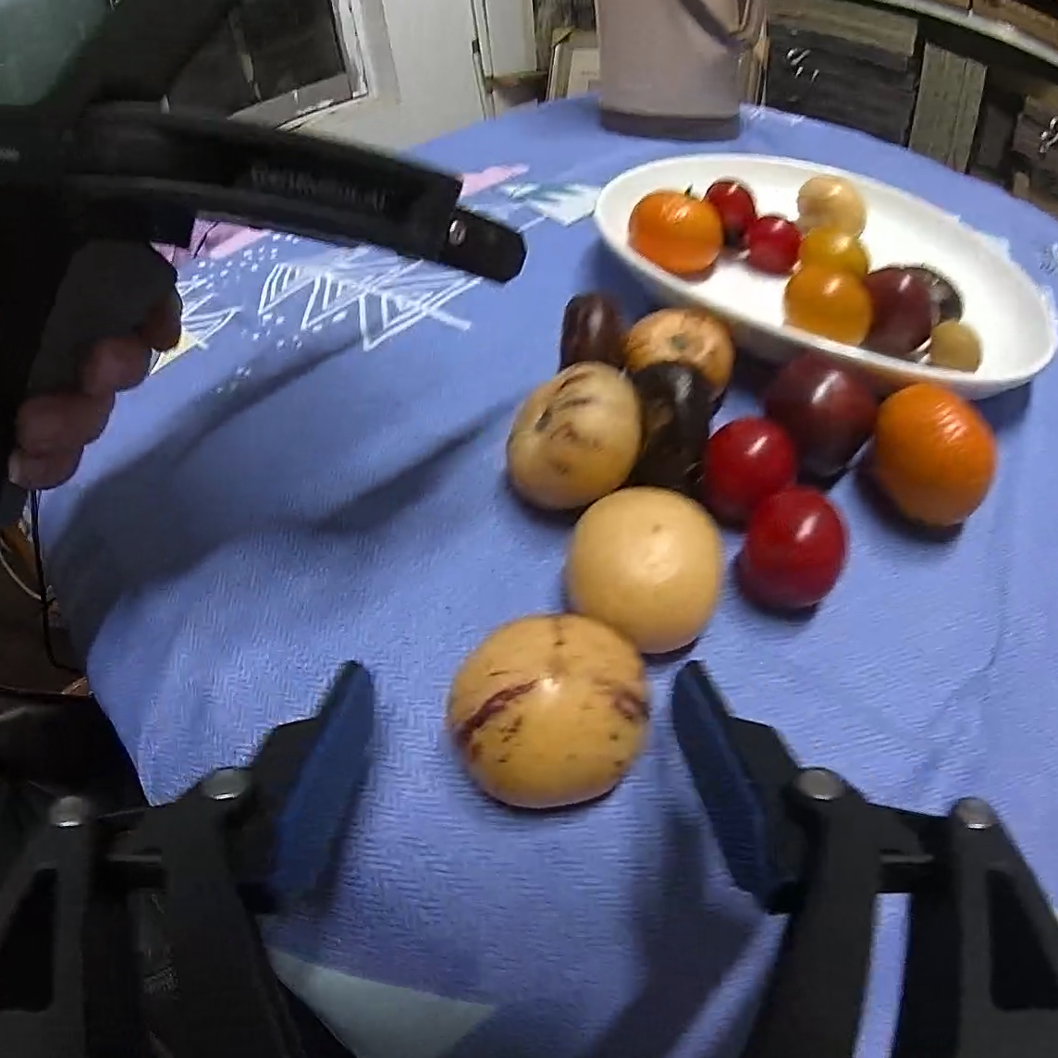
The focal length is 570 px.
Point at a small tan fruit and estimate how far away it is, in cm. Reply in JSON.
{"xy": [547, 707], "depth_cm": 10.7}
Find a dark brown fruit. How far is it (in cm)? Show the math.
Position in the image: (593, 332)
Endpoints: (561, 331), (625, 331)
Apparent span = 625 − 561 = 64 px
Actual span ≈ 2.2 cm
Depth = focal length × actual span / apparent span = 570 × 2.2 / 64 = 19.6 cm
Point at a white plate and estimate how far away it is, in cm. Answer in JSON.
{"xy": [906, 227], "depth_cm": 27.4}
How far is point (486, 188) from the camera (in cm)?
39.3
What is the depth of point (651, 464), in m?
0.158
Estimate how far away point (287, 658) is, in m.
0.154
